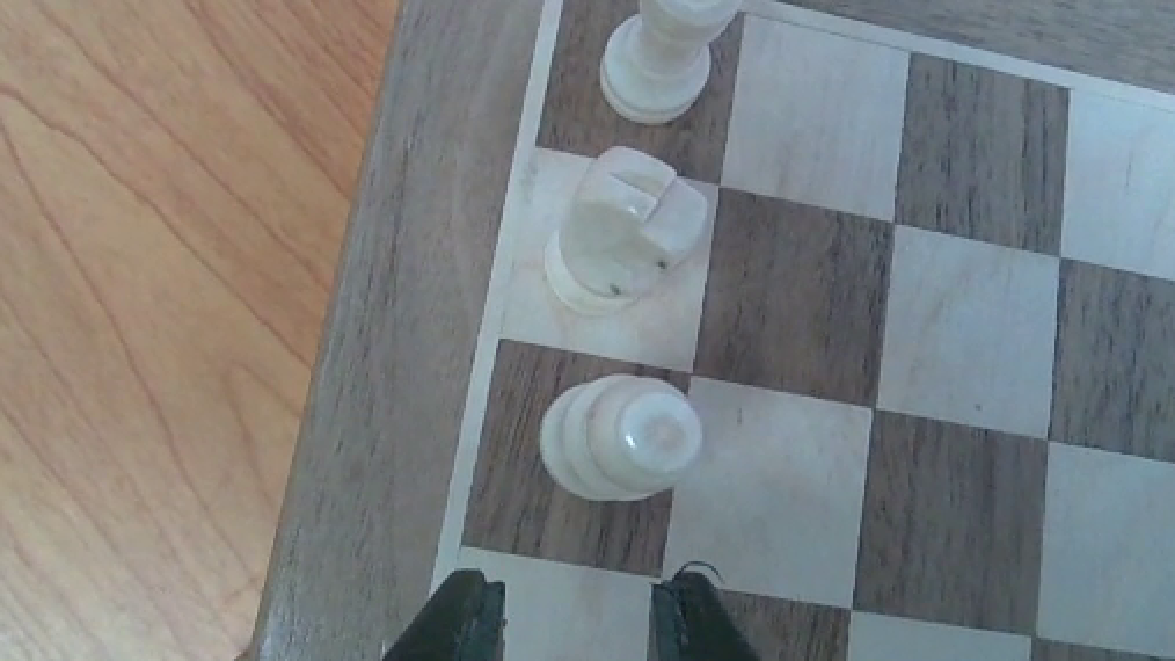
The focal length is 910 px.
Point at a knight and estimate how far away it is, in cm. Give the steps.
Position in the image: (617, 230)
Edge pixels: (567, 206), (671, 267)
Size in the image = sqrt((671 - 567)^2 + (267 - 206)^2) = 121 px
Physical size: about 1.5 cm
Depth = focal length * physical size / size in the image = 910 * 1.5 / 121 = 11.3 cm
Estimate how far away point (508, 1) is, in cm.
14.5
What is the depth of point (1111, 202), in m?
0.153
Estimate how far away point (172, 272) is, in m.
0.154
